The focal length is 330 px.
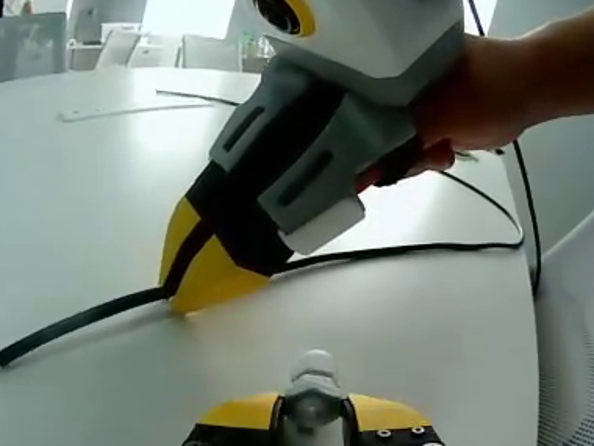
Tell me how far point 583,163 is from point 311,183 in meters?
2.536

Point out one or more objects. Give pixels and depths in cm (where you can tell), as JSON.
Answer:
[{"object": "gland", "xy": [310, 382], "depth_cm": 11.8}, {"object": "cable", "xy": [77, 323]}]

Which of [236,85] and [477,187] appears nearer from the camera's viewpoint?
[477,187]

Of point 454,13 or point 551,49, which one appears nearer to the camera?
point 454,13

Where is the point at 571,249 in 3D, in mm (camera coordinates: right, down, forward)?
(322, 24, 291)

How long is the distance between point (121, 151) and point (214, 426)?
0.316 metres

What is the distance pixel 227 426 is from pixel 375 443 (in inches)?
1.64

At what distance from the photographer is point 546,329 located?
244 millimetres

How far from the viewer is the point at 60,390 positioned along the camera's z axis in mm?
95

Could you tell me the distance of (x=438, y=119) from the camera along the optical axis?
0.412 ft

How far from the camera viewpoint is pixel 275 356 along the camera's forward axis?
14.6 cm

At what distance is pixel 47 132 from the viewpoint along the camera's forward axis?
12.55 inches

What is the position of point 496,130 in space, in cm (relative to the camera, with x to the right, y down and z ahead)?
(9.1, -4.5, 12.9)

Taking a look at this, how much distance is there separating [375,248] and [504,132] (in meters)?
0.151

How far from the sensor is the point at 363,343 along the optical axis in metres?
0.166

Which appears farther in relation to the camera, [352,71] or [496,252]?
[496,252]

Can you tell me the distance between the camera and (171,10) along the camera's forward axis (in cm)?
360.4

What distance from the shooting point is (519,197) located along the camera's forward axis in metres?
2.039
